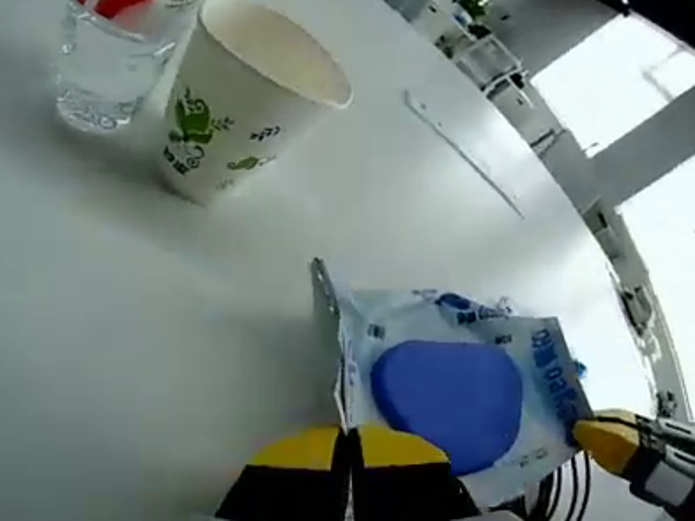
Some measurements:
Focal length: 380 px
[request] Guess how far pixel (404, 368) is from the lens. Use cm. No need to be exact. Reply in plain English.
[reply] That's 18 centimeters.
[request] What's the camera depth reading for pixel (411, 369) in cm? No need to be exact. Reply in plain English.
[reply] Estimated at 18 centimeters.
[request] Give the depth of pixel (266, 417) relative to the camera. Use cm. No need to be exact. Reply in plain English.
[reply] The camera is 14 centimeters from pixel (266, 417).
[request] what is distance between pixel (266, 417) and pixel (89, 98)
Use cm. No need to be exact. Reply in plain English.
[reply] Approximately 16 centimeters.
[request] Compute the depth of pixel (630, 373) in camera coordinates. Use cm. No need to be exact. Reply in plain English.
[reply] Approximately 80 centimeters.
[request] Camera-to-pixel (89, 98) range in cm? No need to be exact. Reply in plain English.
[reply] 13 centimeters, roughly.
